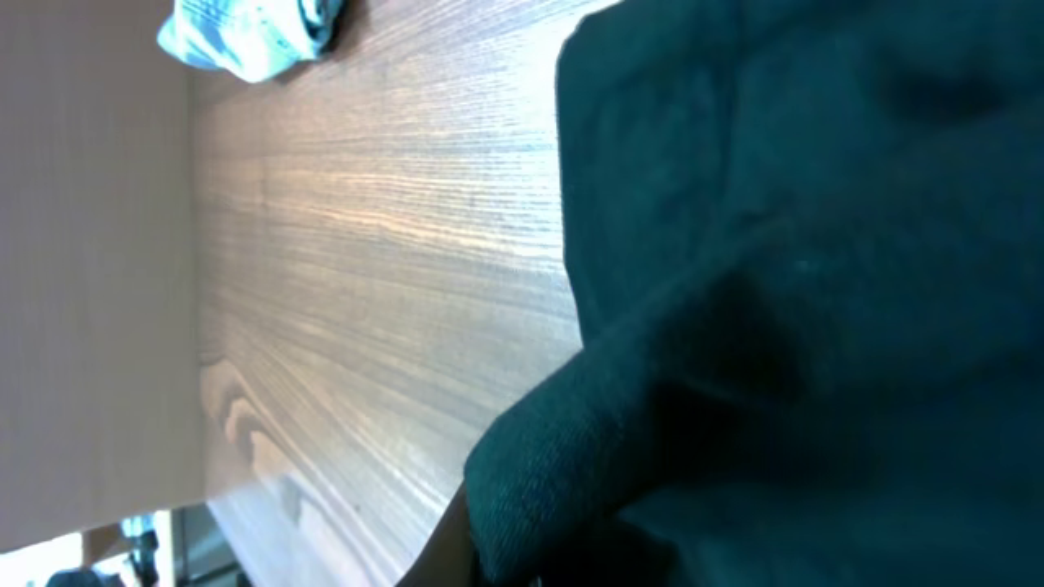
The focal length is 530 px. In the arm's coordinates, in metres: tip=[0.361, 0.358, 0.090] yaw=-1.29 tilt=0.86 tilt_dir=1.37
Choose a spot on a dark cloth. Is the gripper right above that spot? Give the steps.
Dark cloth: pixel (780, 429)
Where the gripper would land: (746, 390)
Gap right in the picture ≈ 0.021 m
Gap up in the picture ≈ -0.001 m
Picture right, in the arm's axes = (cos(yaw), sin(yaw)) = (cos(-1.29), sin(-1.29)) = (0.277, -0.961)
Picture up, in the arm's axes = (-sin(yaw), cos(yaw)) = (0.961, 0.277)
Move = gap right × picture right + gap up × picture up = 0.021 × (0.277, -0.961) + (-0.001) × (0.961, 0.277) = (0.005, -0.020) m
Goal = tip + move = (0.361, 0.358) + (0.005, -0.020) = (0.366, 0.338) m
Distance to move = √(0.005² + (-0.020)²) = 0.021 m
Lined up (within 0.02 m)? 0.021 ≥ 0.02, so no
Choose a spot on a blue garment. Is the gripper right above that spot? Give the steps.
Blue garment: pixel (248, 38)
Where the gripper would land: (746, 390)
Gap right in the picture ≈ -0.346 m
Gap up in the picture ≈ 0.194 m
Picture right, in the arm's axes = (cos(yaw), sin(yaw)) = (cos(-1.29), sin(-1.29)) = (0.277, -0.961)
Picture up, in the arm's axes = (-sin(yaw), cos(yaw)) = (0.961, 0.277)
Move = gap right × picture right + gap up × picture up = -0.346 × (0.277, -0.961) + 0.194 × (0.961, 0.277) = (0.091, 0.386) m
Goal = tip + move = (0.361, 0.358) + (0.091, 0.386) = (0.452, 0.744) m
Distance to move = √(0.091² + 0.386²) = 0.397 m
Lined up (within 0.02 m)? 0.397 ≥ 0.02, so no
